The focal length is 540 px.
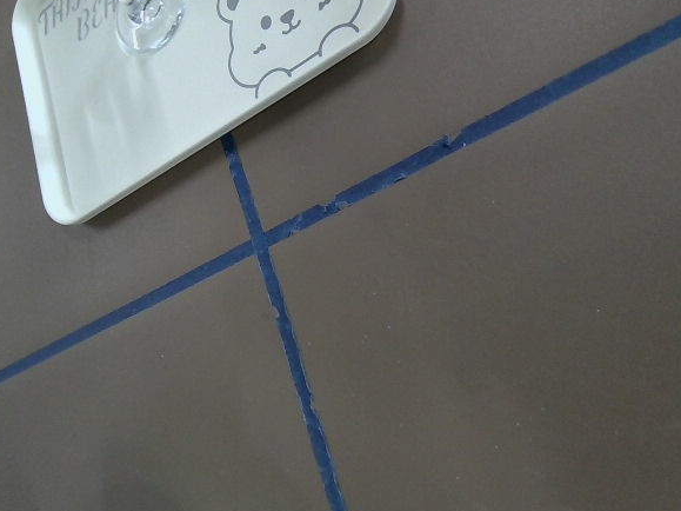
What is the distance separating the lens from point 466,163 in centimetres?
28.5

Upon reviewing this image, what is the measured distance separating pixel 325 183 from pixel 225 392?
14.5 centimetres

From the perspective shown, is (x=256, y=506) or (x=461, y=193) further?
(x=256, y=506)

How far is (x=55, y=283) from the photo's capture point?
1.404 ft

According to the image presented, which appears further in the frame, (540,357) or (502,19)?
(502,19)

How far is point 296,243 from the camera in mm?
328

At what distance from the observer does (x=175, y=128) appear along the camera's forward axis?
14.93 inches

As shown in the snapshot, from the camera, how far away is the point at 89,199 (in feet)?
1.354

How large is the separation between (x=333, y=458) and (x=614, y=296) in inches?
6.71

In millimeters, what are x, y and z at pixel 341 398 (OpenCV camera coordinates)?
(1, 80, 307)

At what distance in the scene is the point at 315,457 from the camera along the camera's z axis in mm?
311

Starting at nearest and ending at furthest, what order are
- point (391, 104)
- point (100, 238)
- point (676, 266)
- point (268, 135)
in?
1. point (676, 266)
2. point (391, 104)
3. point (268, 135)
4. point (100, 238)

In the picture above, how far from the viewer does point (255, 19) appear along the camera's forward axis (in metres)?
0.355

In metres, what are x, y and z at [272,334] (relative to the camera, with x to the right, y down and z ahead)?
(-0.041, 0.048, 0.331)

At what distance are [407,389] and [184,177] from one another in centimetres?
20.8

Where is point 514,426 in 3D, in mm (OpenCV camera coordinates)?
(84, 83, 264)

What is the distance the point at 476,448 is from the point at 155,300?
231 mm

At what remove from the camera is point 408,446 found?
287 mm

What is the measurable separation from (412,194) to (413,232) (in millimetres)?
21

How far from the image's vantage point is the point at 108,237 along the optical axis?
404mm

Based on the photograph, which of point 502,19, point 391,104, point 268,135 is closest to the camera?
point 502,19

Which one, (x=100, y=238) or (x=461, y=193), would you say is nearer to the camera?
(x=461, y=193)

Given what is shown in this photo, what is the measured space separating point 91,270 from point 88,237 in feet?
0.084
